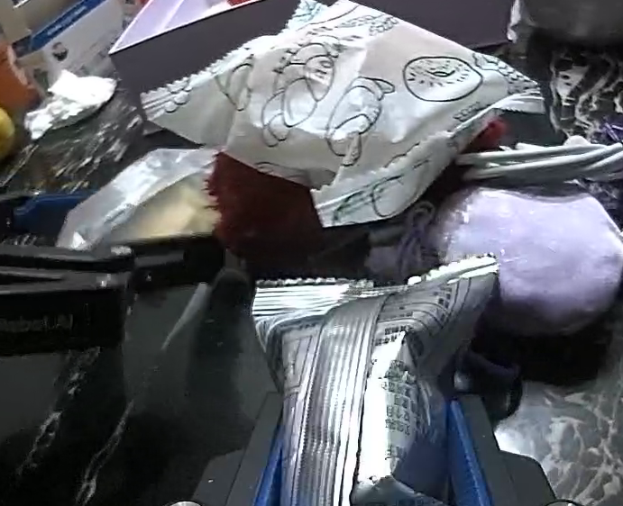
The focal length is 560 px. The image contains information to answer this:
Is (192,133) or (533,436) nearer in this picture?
(533,436)

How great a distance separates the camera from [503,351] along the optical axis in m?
0.152

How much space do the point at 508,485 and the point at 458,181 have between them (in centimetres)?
9.5

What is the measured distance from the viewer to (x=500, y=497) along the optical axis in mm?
77

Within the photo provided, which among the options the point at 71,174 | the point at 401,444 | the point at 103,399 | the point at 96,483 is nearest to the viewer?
the point at 401,444

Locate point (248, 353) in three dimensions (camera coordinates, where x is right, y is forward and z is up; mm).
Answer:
(-21, 184, -34)

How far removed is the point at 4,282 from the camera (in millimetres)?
136

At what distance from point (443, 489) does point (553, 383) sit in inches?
2.59

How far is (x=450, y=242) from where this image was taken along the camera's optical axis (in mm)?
148

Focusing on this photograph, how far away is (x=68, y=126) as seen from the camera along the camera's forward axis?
1.267 feet

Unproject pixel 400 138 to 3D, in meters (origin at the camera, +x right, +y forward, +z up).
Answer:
(0.022, 0.137, 0.029)

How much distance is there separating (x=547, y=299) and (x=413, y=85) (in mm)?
68

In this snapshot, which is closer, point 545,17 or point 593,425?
point 593,425

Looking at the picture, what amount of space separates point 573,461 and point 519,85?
0.114 metres

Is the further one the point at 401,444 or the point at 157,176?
the point at 157,176

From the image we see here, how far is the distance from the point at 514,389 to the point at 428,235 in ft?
0.164

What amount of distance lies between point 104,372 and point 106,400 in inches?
0.54

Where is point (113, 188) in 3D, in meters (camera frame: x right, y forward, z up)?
(-0.075, 0.201, 0.024)

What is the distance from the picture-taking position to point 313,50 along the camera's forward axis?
0.151 meters

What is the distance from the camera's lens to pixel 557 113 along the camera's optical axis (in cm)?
22.1

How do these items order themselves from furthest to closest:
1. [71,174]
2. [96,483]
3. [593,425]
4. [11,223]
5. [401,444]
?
[71,174]
[11,223]
[96,483]
[593,425]
[401,444]

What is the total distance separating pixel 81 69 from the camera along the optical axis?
0.410 m

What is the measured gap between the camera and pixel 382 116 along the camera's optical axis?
0.447 ft
